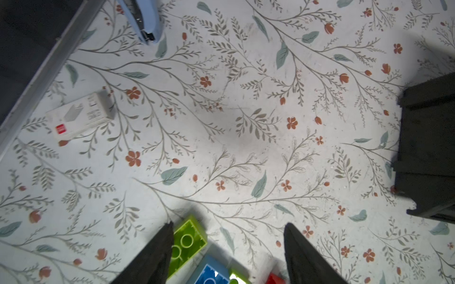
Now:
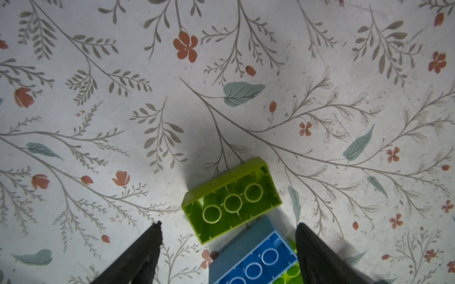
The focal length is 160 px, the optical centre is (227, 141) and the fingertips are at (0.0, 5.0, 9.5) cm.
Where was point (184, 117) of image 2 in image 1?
[138, 200]
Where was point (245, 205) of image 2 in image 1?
[184, 250]
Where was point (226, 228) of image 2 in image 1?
[174, 271]
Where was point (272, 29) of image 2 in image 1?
[183, 134]
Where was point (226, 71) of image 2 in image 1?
[160, 165]
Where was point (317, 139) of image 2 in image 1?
[230, 190]
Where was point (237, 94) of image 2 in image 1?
[170, 177]
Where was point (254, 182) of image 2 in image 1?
[186, 233]
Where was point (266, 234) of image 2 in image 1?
[202, 269]
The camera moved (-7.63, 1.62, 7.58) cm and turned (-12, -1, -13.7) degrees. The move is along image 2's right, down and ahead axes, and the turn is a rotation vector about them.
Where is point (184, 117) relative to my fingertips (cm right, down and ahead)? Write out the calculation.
Same point in image 1: (138, 200)
Lens distortion: small
With the camera's turn undone = (138, 200) rotated by (12, 1, 13.7) degrees = (138, 143)
Shift in x = 138 - 184 = -46 px
Pixels from centre = 138 - 227 = -89 px
Depth = (focal length * move right - pixels from centre * move ahead) / shift = (160 * (-7.63) - (-89) * 7.58) / (-46) = (-1220.8 - (-674.62)) / (-46) = -546.18 / (-46) = 11.9 cm
Right of the camera = (x - centre x) * depth / focal length = (184 - 227) * 11.9 / 160 = -3.2 cm
Down from the camera = (y - centre y) * depth / focal length = (117 - 141) * 11.9 / 160 = -1.8 cm
From the fingertips = (right, down, depth) - fingertips = (-3.2, -1.8, 11.9) - (0.0, 5.0, 9.5) = (-3.2, -6.8, 2.4) cm
Would closing now pinch that exact spot? no
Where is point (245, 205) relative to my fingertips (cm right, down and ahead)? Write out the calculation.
Same point in image 1: (184, 250)
Lens distortion: small
With the camera's turn undone = (184, 250) rotated by (12, 1, 13.7) degrees = (173, 195)
Shift in x = 173 - 245 = -72 px
Pixels from centre = 173 - 227 = -54 px
Depth = (focal length * move right - pixels from centre * move ahead) / shift = (160 * (-7.63) - (-54) * 7.58) / (-72) = (-1220.8 - (-409.32)) / (-72) = -811.48 / (-72) = 11.3 cm
Right of the camera ≈ 1.3 cm
Down from the camera ≈ 4.2 cm
From the fingertips = (right, down, depth) - fingertips = (1.3, 4.2, 11.3) - (0.0, 5.0, 9.5) = (1.3, -0.8, 1.8) cm
Would closing now pinch that exact spot? no
